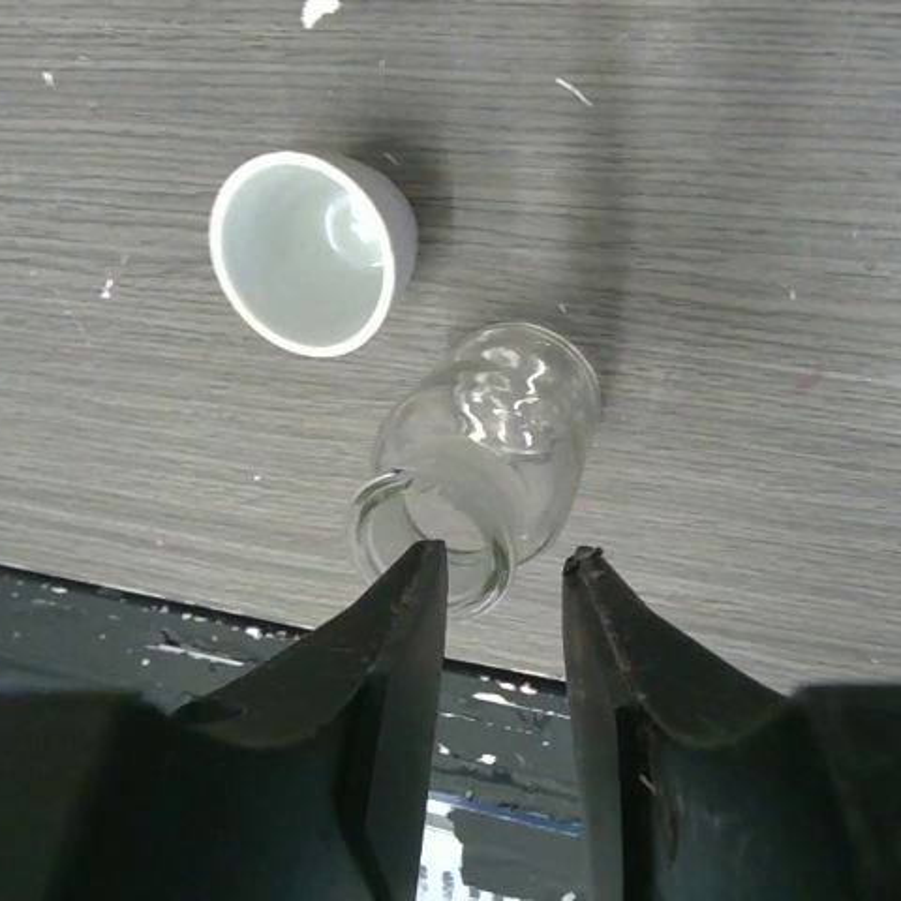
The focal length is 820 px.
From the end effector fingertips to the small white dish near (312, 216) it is 96 mm.
